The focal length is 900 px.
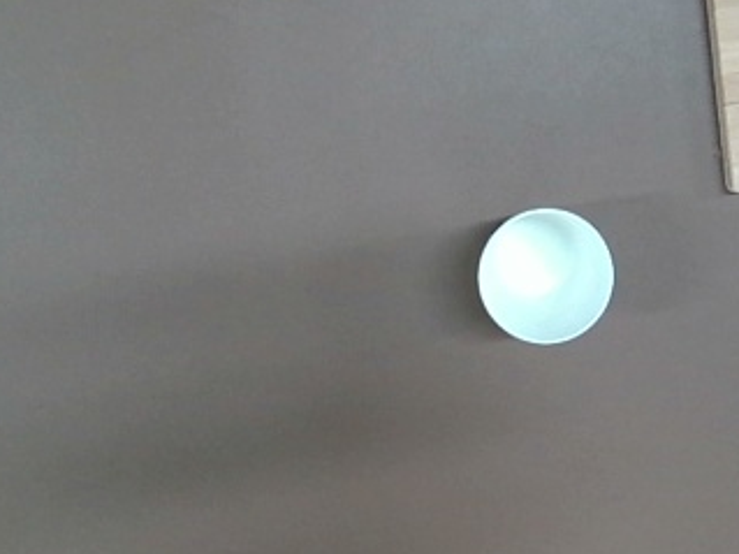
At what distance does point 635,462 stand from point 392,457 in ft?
0.55

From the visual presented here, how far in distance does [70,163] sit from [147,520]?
0.24 metres

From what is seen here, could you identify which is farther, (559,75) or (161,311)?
(161,311)

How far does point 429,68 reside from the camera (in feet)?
1.85

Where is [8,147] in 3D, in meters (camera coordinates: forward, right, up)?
(0.597, -0.225, 0.081)

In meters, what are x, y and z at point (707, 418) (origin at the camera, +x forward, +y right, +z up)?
(0.582, 0.229, -0.096)

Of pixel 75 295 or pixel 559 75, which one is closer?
pixel 559 75

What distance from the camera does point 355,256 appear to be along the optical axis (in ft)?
1.93

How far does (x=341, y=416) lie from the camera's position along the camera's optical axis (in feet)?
1.99

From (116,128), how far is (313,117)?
12.4cm

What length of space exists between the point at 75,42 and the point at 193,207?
121 millimetres

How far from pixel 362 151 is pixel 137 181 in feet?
0.47

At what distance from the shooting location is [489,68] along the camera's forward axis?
56.0 centimetres

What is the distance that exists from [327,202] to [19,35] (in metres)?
0.21

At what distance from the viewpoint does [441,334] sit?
0.59m

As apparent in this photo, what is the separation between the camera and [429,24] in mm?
559

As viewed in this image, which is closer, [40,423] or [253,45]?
[253,45]

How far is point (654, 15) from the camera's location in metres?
0.54

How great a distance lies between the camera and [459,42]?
559 millimetres

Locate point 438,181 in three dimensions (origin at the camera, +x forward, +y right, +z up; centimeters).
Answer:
(57.4, 4.5, 6.0)

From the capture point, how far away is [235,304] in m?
0.60
